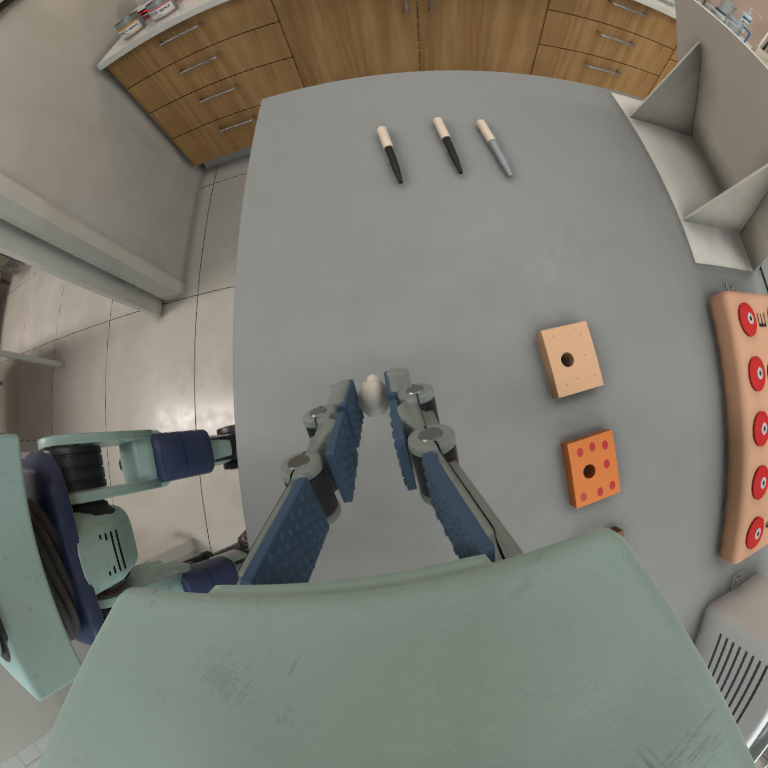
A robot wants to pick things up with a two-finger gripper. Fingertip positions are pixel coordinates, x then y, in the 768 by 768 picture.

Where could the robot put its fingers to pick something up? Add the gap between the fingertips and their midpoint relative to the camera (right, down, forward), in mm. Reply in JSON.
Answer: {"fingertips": [[532, 369], [599, 351]], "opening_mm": 67, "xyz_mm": [150, -19, 248]}

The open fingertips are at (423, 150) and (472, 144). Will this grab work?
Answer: Yes

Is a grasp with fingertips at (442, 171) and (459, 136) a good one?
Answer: No

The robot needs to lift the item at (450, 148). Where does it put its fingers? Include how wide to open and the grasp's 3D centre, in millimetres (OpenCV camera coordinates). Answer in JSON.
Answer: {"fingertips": [[433, 148], [462, 145]], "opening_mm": 30, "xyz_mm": [65, -239, 280]}

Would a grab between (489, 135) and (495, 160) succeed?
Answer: No

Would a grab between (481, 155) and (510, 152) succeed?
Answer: Yes

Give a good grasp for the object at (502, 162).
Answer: [[480, 150], [507, 148]]

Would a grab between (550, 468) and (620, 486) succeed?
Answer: Yes

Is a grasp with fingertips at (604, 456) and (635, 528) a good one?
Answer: No

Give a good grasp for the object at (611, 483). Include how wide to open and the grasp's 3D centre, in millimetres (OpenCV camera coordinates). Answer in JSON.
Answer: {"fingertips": [[554, 479], [620, 456]], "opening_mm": 67, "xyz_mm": [168, 69, 238]}

